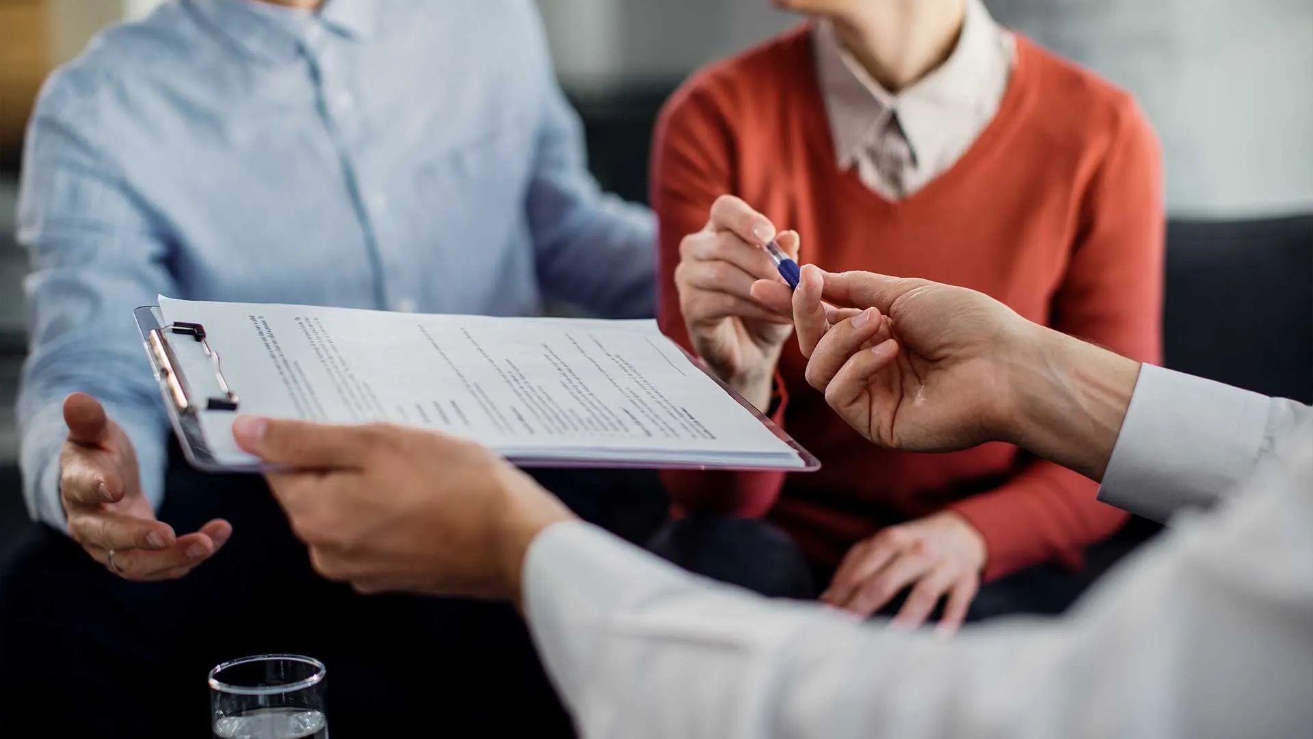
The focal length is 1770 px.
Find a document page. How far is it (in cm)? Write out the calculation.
Position in the image: (481, 380)
Opposite edges: (176, 338), (801, 459)
Span in the image = √((801 − 176)² + (459 − 338)²) = 637 px
Real span ≈ 30.1 cm
Distance from the camera = focal length × real span ÷ span in the image = 1770 × 30.1 ÷ 637 = 83.6 cm
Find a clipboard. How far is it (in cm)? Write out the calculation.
Position in the image: (212, 395)
Opposite edges: (159, 379), (816, 458)
Span in the image = √((816 − 159)² + (458 − 379)²) = 662 px
Real span ≈ 29.6 cm
Distance from the camera = focal length × real span ÷ span in the image = 1770 × 29.6 ÷ 662 = 79.1 cm
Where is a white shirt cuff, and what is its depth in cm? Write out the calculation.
Position in the image: (1183, 443)
Opposite edges: (1099, 499), (1260, 395)
Span in the image = √((1260 − 1099)² + (499 − 395)²) = 192 px
Real span ≈ 9.8 cm
Distance from the camera = focal length × real span ÷ span in the image = 1770 × 9.8 ÷ 192 = 90.3 cm
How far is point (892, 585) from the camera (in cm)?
111.3
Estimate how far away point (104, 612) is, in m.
1.07
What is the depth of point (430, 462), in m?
0.74
